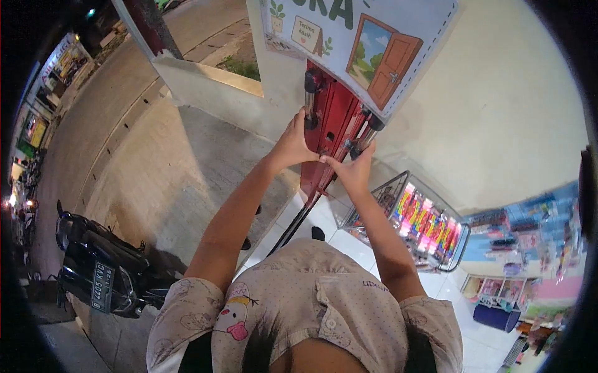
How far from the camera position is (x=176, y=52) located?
120.1cm

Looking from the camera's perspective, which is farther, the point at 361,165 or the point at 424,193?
the point at 424,193

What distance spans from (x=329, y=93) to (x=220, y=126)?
1.70 metres

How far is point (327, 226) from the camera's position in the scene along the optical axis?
4.402ft

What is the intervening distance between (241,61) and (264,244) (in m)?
2.71

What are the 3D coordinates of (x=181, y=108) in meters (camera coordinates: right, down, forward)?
(-1.469, -1.042, 1.856)

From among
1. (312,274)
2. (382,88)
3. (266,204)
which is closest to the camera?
(382,88)

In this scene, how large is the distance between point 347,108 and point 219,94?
1395mm

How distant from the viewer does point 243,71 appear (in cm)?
228.9

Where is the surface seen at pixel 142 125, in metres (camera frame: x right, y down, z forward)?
(-2.322, -0.994, 1.969)

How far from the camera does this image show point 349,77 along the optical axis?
0.21 metres

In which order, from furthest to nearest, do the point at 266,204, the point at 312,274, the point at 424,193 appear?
1. the point at 266,204
2. the point at 424,193
3. the point at 312,274

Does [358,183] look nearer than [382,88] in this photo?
No

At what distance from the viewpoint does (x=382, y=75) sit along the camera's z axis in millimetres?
169

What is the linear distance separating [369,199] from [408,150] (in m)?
0.47

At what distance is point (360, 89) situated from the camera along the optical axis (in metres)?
0.21

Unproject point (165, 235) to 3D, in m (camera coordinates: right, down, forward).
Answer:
(-1.260, 0.400, 1.433)

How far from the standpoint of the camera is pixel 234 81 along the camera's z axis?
105.5 centimetres

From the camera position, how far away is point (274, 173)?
410mm

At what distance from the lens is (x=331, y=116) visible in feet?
1.10

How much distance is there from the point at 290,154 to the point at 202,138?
1.65m

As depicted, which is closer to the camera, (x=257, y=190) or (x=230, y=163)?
(x=257, y=190)

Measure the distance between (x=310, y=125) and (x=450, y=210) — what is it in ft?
2.39
